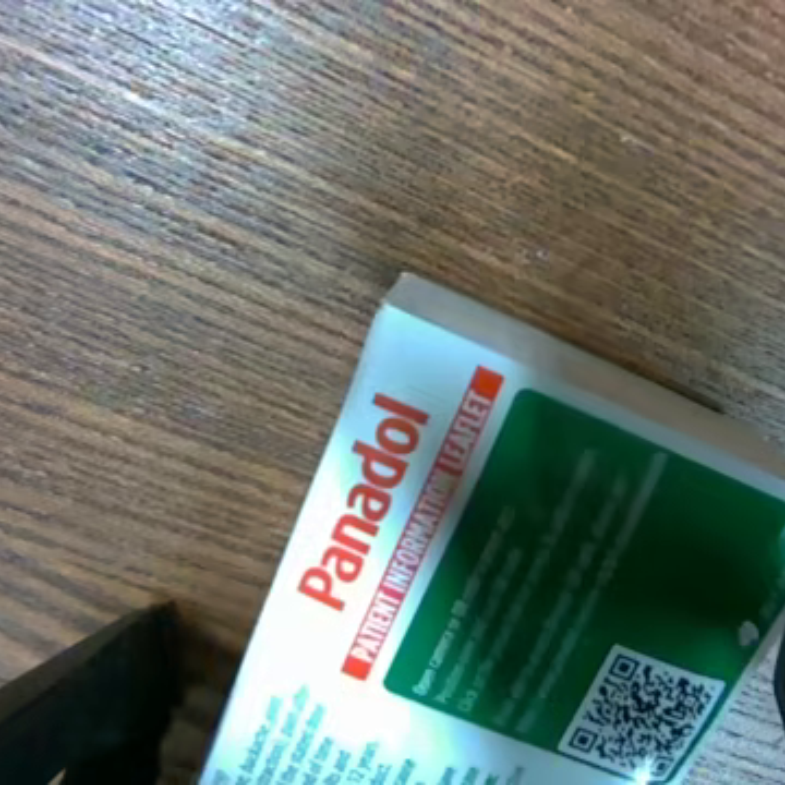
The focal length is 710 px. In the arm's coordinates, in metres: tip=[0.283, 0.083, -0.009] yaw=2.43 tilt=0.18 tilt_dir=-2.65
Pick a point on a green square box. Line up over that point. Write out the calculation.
Green square box: pixel (622, 552)
Going straight down, the gripper lands at: (474, 644)
Error right in the picture: about 0.013 m
Error up in the picture: about 0.025 m
Picture right, in the arm's axes = (cos(yaw), sin(yaw)) = (cos(2.43), sin(2.43)) = (-0.757, 0.653)
Picture up, in the arm's axes = (-sin(yaw), cos(yaw)) = (-0.653, -0.757)
Move = error right * picture right + error up * picture up = 0.013 * (-0.757, 0.653) + 0.025 * (-0.653, -0.757) = (-0.026, -0.010) m
New position = tip + move = (0.283, 0.083) + (-0.026, -0.010) = (0.257, 0.073) m
Length of the move = sqrt((-0.026)^2 + (-0.010)^2) = 0.028 m
Lined up before the move (within 0.02 m)? 0.028 >= 0.02, so no
